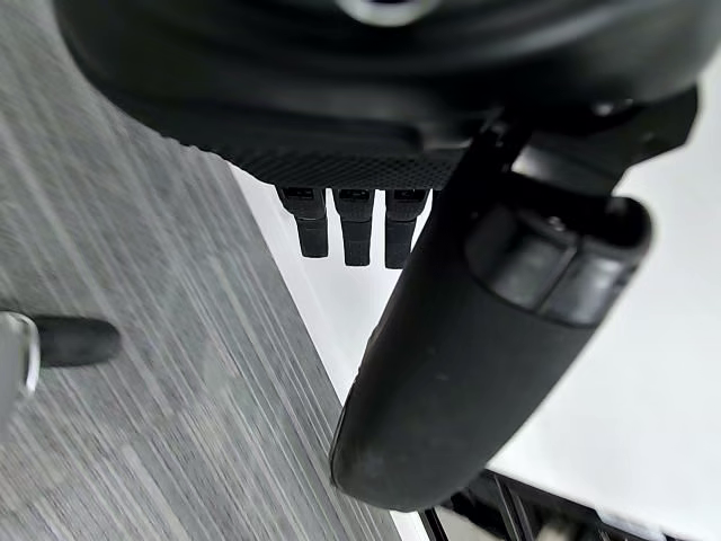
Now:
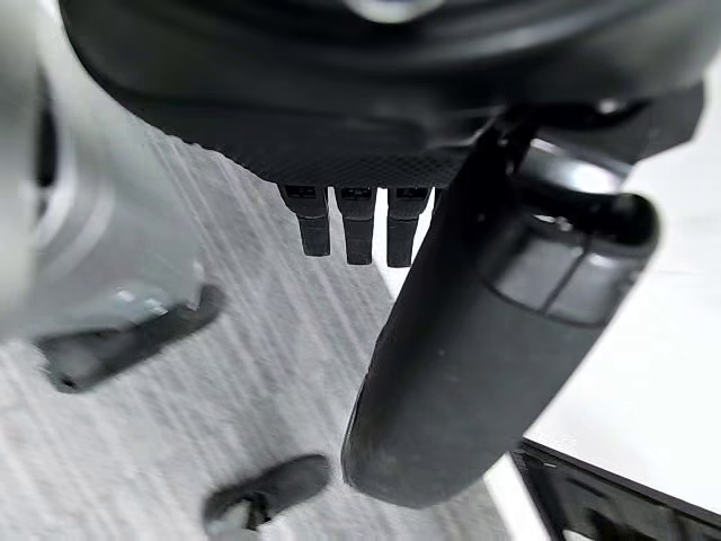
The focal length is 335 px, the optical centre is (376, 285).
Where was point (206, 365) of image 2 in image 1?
[101, 385]
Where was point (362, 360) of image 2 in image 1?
[270, 376]
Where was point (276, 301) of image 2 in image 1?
[183, 318]
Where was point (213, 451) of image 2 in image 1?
[108, 473]
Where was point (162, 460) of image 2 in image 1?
[50, 487]
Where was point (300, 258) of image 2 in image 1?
[207, 275]
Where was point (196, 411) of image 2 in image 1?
[89, 434]
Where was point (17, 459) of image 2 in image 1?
out of view
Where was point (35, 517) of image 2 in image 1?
out of view
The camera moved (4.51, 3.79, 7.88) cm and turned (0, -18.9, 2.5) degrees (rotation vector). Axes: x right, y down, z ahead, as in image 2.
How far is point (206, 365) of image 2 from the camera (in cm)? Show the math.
Same point in image 1: (101, 385)
Lens distortion: small
Corrected for the turn = (101, 385) rotated by (0, 18.9, -2.5) degrees = (254, 375)
Parallax in x = 254 − 206 = 48 px
Pixels from centre = 254 − 376 = -122 px
Depth = (focal length × move right − pixels from centre × move ahead) / parallax = (335 × 4.51 − (-122) × 7.88) / 48 = (1510.85 − (-961.36)) / 48 = 2472.21 / 48 = 51.5 cm
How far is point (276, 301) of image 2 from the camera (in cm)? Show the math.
Same point in image 1: (183, 318)
Lens distortion: small
Corrected for the turn = (183, 318) rotated by (0, 18.9, -2.5) degrees = (312, 319)
Parallax in x = 312 − 276 = 36 px
Pixels from centre = 312 − 376 = -64 px
Depth = (focal length × move right − pixels from centre × move ahead) / parallax = (335 × 4.51 − (-64) × 7.88) / 36 = (1510.85 − (-504.32)) / 36 = 2015.17 / 36 = 56.0 cm
